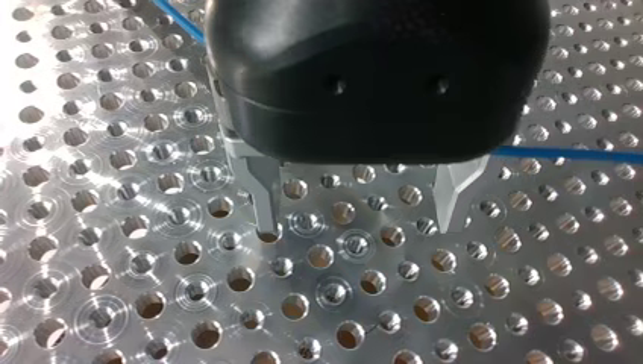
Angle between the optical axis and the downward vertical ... 33 degrees
